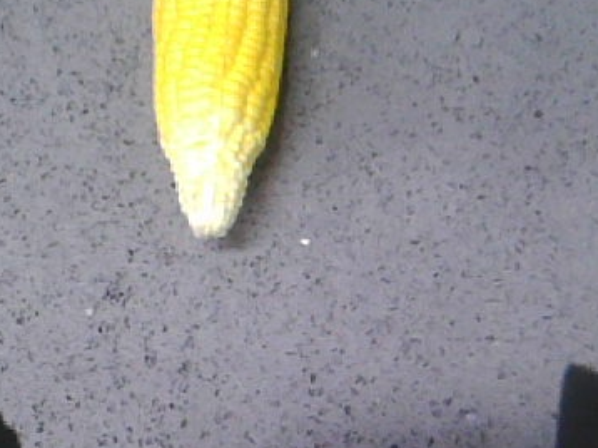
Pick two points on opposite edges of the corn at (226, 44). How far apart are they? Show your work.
Actual size ≈ 4.4 cm
Endpoints: (155, 40), (283, 48)
Size in the image = √((283 − 155)² + (48 − 40)²) = 128 px
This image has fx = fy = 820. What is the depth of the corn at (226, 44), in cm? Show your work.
Depth = focal length × actual size / size in the image = 820 × 4.4 / 128 = 28.2 cm
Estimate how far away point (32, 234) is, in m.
0.287
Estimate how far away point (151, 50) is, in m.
0.324
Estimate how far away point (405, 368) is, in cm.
26.5
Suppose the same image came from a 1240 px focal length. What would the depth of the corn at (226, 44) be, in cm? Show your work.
Depth = focal length × actual size / size in the image = 1240 × 4.4 / 128 = 42.6 cm
